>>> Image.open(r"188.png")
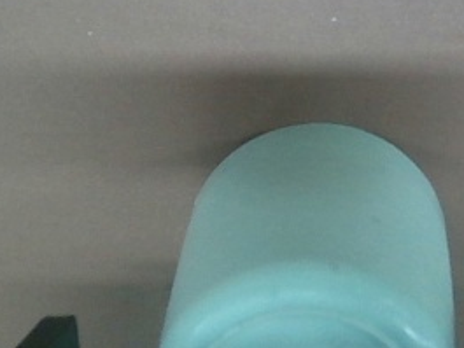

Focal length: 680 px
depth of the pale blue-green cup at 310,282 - 4.7 inches.
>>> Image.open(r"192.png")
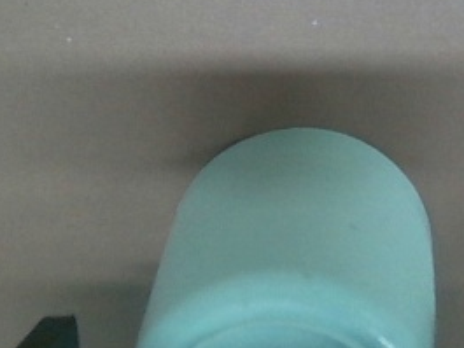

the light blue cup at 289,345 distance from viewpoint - 4.7 inches.
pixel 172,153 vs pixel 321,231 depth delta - 2.5 inches.
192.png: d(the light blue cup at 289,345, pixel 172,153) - 3.7 inches.
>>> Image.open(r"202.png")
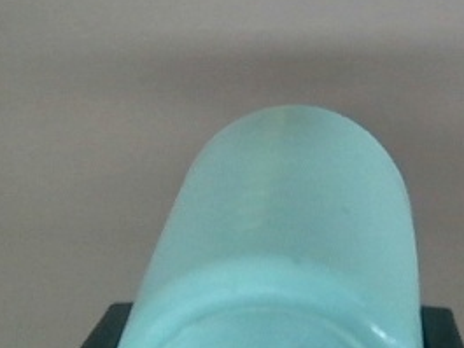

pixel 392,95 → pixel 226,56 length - 4.0 inches.
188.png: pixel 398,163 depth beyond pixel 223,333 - 2.3 inches.
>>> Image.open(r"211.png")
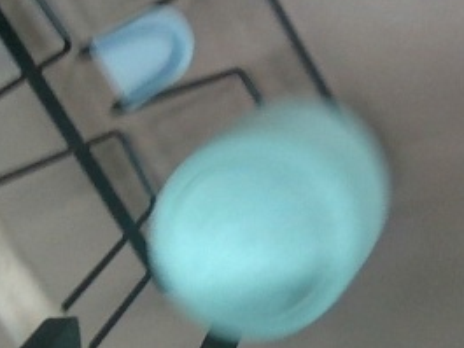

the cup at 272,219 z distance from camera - 9.1 inches.
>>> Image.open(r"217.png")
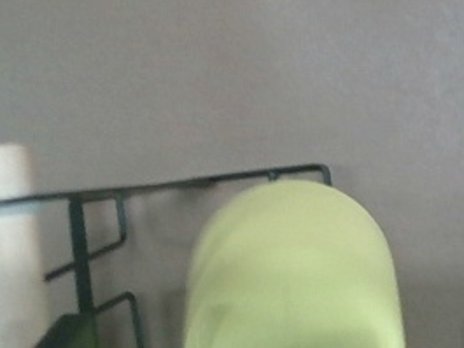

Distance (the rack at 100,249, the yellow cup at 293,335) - 8.3 inches.
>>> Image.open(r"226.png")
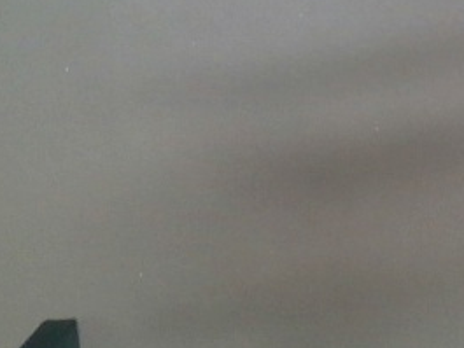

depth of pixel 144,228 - 25.3 inches.
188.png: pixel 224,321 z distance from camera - 4.8 inches.
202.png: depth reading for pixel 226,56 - 15.7 inches.
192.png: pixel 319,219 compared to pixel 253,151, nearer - Pixel 319,219.
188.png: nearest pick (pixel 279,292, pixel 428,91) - Pixel 279,292.
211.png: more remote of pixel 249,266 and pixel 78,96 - Pixel 78,96.
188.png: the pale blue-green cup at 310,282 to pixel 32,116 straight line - 4.6 inches.
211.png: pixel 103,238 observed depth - 15.3 inches.
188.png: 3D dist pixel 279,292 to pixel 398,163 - 3.0 inches.
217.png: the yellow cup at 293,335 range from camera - 6.7 inches.
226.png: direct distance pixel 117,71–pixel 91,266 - 7.4 inches.
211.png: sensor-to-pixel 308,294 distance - 9.2 inches.
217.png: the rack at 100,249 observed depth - 14.4 inches.
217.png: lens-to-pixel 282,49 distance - 13.4 inches.
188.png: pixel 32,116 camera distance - 8.1 inches.
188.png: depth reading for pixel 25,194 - 8.4 inches.
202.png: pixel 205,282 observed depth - 4.7 inches.
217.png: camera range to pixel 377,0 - 12.9 inches.
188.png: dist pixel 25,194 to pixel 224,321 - 4.3 inches.
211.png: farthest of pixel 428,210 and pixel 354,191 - Pixel 428,210.
